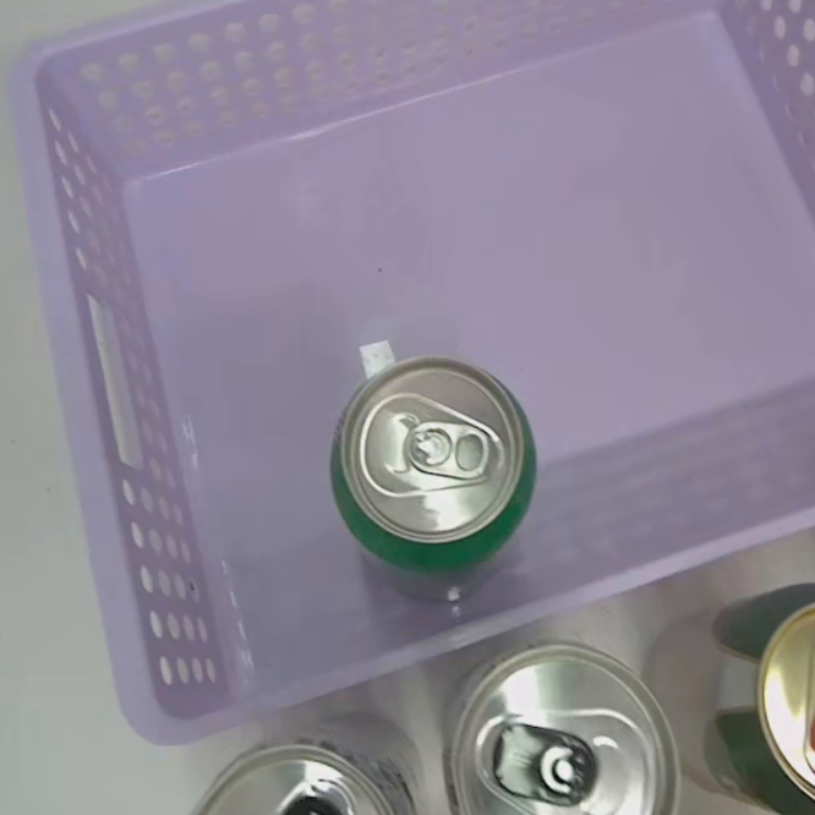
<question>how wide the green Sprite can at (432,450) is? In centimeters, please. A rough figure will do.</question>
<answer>6 centimeters.</answer>
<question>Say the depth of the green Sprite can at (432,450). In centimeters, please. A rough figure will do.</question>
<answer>25 centimeters.</answer>
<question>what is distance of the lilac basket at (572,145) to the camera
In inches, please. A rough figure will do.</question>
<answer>16 inches.</answer>
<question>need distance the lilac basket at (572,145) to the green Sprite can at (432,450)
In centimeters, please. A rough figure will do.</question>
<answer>22 centimeters.</answer>
